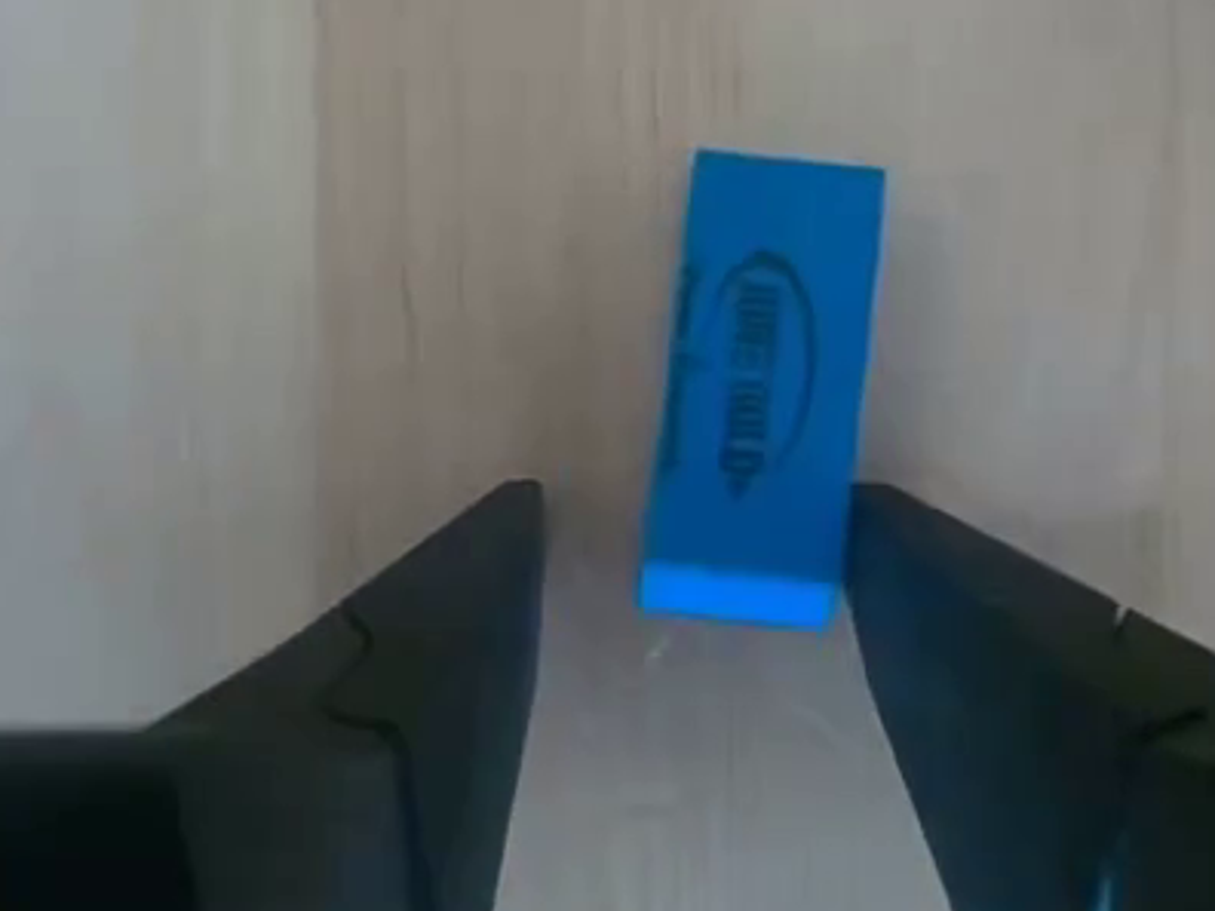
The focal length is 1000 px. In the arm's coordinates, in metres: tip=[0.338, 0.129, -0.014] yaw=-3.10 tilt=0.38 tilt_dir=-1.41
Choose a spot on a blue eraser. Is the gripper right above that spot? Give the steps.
Blue eraser: at (759, 391)
Spot straight below the gripper: (714, 540)
Gap right in the image ≈ 0.003 m
Gap up in the image ≈ 0.017 m
Image right, in the arm's axes = (cos(yaw), sin(yaw)) = (cos(-3.10), sin(-3.10)) = (-0.999, -0.042)
Image up, in the arm's axes = (-sin(yaw), cos(yaw)) = (0.042, -0.999)
Move = gap right * image right + gap up * image up = 0.003 * (-0.999, -0.042) + 0.017 * (0.042, -0.999) = (-0.002, -0.017) m
New position = tip + move = (0.338, 0.129) + (-0.002, -0.017) = (0.336, 0.112) m
Distance to move = sqrt((-0.002)^2 + (-0.017)^2) = 0.017 m
Lined up (within 0.02 m)? 0.017 < 0.02, so yes
